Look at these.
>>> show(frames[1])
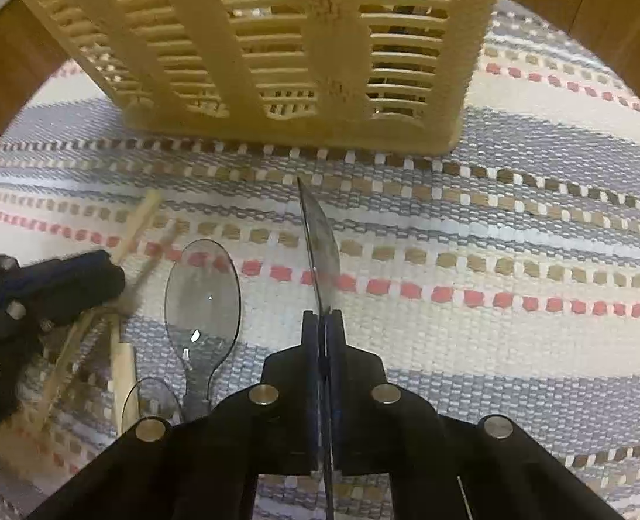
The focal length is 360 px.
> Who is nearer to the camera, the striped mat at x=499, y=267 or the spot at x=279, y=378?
The spot at x=279, y=378
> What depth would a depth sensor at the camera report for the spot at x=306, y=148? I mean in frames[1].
0.148 m
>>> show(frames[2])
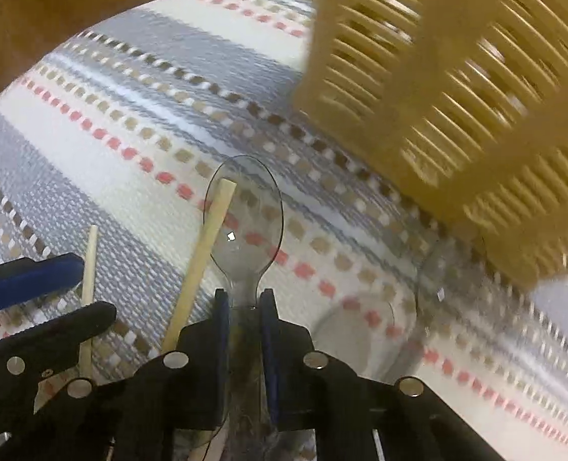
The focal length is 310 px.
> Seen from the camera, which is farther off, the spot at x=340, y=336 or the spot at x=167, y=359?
The spot at x=340, y=336
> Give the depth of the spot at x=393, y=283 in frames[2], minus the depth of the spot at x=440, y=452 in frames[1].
0.075 m
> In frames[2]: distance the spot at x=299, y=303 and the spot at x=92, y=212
0.108 m
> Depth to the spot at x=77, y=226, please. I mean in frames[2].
0.130 m
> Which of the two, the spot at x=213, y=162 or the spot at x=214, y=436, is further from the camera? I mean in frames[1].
The spot at x=213, y=162
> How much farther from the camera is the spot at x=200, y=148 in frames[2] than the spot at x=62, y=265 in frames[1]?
0.036 m
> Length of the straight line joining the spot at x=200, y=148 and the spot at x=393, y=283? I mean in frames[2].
0.112 m
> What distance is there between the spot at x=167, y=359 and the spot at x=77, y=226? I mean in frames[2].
0.095 m
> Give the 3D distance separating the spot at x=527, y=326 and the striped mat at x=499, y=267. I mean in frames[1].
0.025 m
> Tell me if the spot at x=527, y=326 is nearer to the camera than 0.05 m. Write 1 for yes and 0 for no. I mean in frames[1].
0
